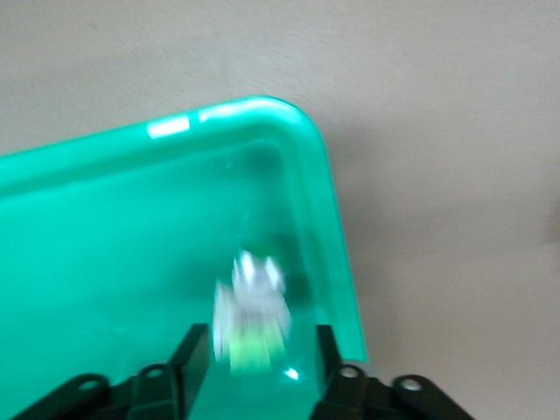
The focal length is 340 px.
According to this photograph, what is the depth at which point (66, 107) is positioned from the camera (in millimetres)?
204

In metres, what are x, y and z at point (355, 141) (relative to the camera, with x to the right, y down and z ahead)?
(0.048, -0.047, 0.222)

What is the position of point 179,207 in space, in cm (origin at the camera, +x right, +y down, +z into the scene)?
(-6.8, -0.4, 22.4)

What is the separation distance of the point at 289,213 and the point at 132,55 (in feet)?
0.446

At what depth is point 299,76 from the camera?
8.21 inches

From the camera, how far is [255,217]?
0.229 metres

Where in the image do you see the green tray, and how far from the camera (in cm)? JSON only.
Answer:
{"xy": [106, 227], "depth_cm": 22.4}

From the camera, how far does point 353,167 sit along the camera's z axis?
0.226m

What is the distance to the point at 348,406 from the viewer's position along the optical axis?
9.2cm

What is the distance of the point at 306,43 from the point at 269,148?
0.067m

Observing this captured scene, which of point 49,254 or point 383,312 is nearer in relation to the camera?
point 49,254

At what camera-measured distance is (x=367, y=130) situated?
0.723ft

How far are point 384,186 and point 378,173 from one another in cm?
1.0

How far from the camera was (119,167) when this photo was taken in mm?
209

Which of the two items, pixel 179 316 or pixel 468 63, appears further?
pixel 179 316

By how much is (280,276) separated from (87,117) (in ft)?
0.521

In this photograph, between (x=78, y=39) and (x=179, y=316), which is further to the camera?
(x=179, y=316)

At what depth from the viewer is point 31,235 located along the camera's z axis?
0.222 meters
